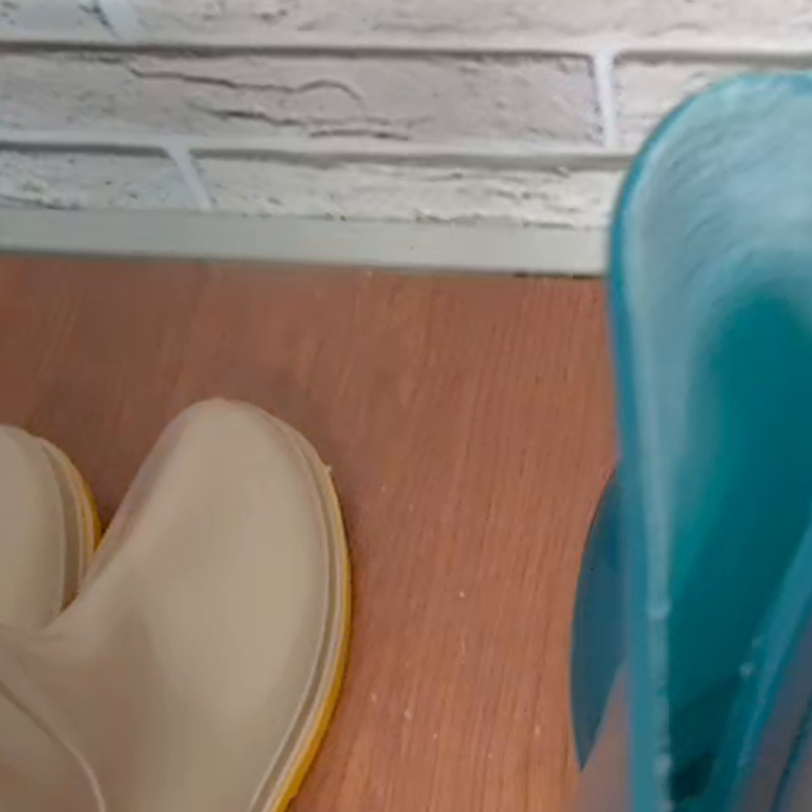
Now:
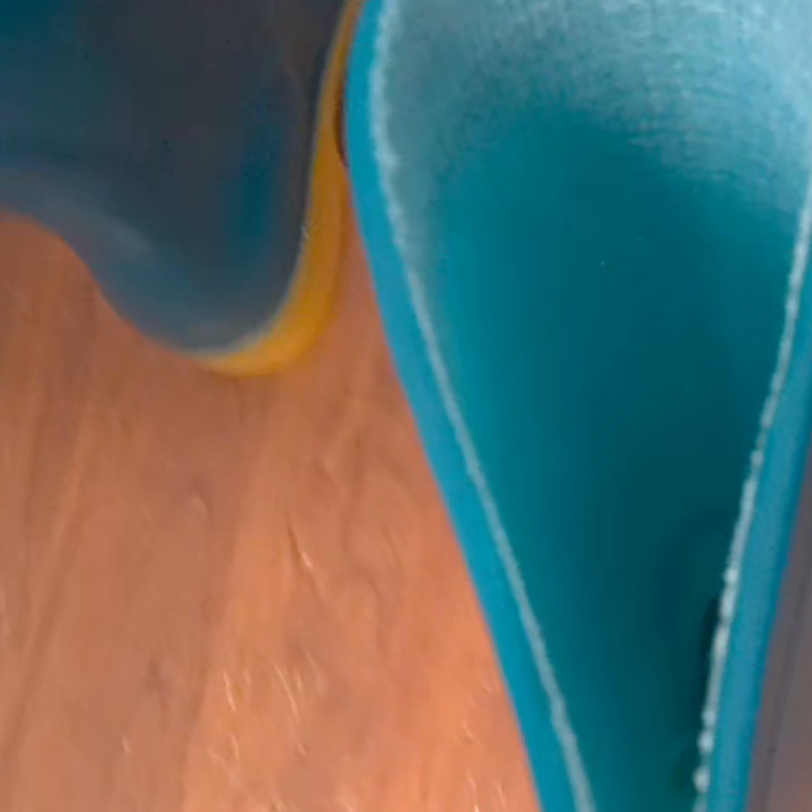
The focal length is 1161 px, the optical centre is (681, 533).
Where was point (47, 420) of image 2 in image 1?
out of view
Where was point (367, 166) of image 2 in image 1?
moved
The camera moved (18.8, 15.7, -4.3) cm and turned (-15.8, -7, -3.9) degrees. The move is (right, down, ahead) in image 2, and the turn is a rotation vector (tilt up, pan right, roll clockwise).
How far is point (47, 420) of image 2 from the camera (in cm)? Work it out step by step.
In image 1: out of view, so can't triangulate
Depth ≈ 38.7 cm
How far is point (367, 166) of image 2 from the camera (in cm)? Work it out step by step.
In image 1: it moved, so can't triangulate
Depth ≈ 9.8 cm
